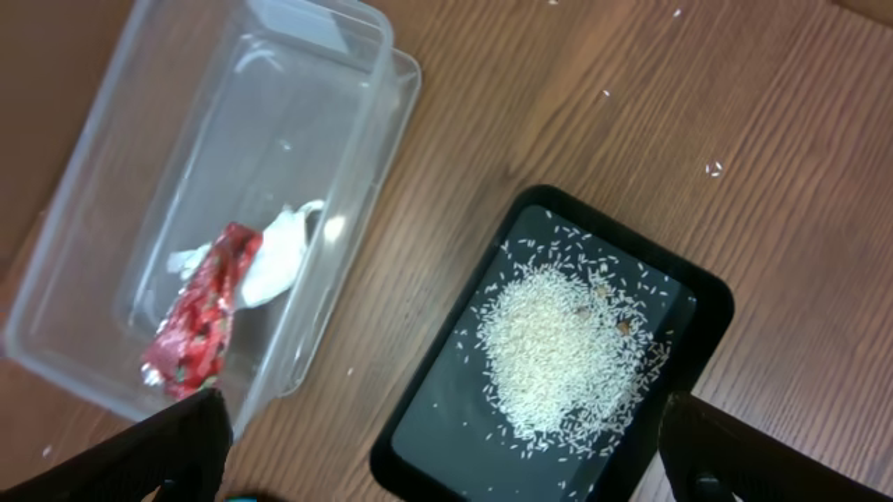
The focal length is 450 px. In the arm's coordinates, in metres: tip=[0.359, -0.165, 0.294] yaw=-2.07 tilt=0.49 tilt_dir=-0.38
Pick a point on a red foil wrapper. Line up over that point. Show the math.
Red foil wrapper: pixel (187, 349)
Spot straight below the gripper: (465, 308)
Gap right in the image ≈ -0.204 m
Gap up in the image ≈ -0.027 m
Image right, in the arm's axes = (cos(yaw), sin(yaw)) = (cos(-2.07), sin(-2.07)) = (-0.479, -0.878)
Image up, in the arm's axes = (-sin(yaw), cos(yaw)) = (0.878, -0.479)
Move = gap right × image right + gap up × image up = -0.204 × (-0.479, -0.878) + (-0.027) × (0.878, -0.479) = (0.074, 0.192) m
New position = tip + move = (0.359, -0.165) + (0.074, 0.192) = (0.433, 0.027) m
Distance to move = √(0.074² + 0.192²) = 0.206 m
Lined up already (within 0.02 m)? 0.206 ≥ 0.02, so no
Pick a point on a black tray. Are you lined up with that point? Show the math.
Black tray: pixel (438, 462)
Spot straight below the gripper: (465, 308)
Gap right in the image ≈ -0.022 m
Gap up in the image ≈ -0.131 m
Image right, in the arm's axes = (cos(yaw), sin(yaw)) = (cos(-2.07), sin(-2.07)) = (-0.479, -0.878)
Image up, in the arm's axes = (-sin(yaw), cos(yaw)) = (0.878, -0.479)
Move = gap right × image right + gap up × image up = -0.022 × (-0.479, -0.878) + (-0.131) × (0.878, -0.479) = (-0.104, 0.082) m
New position = tip + move = (0.359, -0.165) + (-0.104, 0.082) = (0.255, -0.083) m
Distance to move = √((-0.104)² + 0.082²) = 0.132 m
Lined up (within 0.02 m)? 0.132 ≥ 0.02, so no
